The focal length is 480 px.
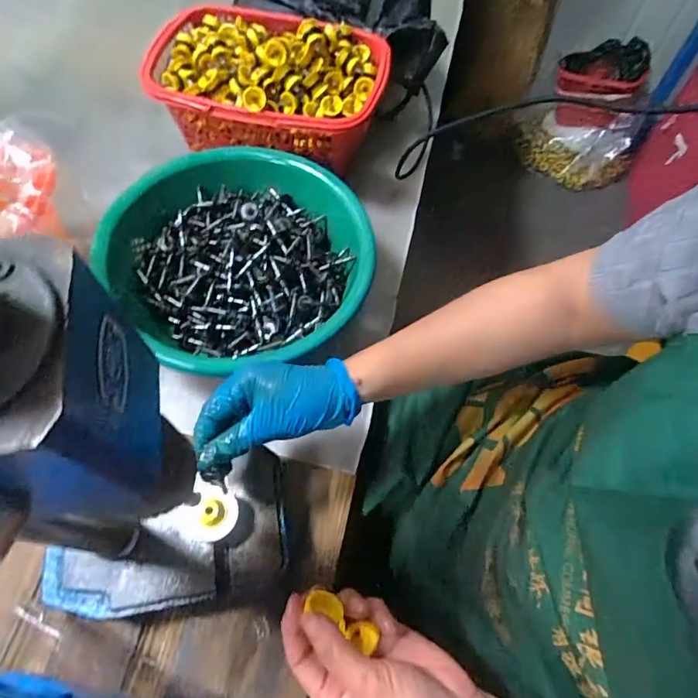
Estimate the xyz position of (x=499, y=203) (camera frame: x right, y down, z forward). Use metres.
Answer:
(0.472, -0.457, 1.501)

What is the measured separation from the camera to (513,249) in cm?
161.3

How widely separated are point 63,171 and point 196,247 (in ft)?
0.619

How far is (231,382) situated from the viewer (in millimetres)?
357

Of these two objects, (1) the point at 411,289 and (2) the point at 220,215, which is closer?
(2) the point at 220,215

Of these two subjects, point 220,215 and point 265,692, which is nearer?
point 265,692

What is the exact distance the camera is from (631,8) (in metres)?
1.486

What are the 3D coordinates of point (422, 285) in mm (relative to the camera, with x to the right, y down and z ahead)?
(261, -228, 1709)

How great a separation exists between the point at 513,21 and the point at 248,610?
1.399m

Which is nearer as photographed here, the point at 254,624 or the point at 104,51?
the point at 254,624

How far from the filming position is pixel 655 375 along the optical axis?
0.924ft

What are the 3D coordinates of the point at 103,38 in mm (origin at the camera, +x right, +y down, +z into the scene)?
(-392, -495, 764)

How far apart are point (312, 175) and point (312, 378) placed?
0.272 m

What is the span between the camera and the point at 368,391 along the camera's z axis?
367 millimetres

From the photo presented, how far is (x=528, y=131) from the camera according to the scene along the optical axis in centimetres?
136.7

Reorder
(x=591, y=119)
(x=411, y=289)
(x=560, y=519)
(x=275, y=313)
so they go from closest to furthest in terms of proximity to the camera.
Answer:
1. (x=560, y=519)
2. (x=275, y=313)
3. (x=591, y=119)
4. (x=411, y=289)

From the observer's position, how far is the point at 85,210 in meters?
0.553

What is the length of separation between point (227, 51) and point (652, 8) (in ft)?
5.346

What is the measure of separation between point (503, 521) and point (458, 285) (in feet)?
4.569

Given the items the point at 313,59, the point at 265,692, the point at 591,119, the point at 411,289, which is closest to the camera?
the point at 265,692

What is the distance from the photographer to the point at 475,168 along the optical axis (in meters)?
1.455

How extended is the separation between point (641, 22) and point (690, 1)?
15.3 centimetres

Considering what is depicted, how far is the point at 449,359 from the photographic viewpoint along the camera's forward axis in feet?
1.279
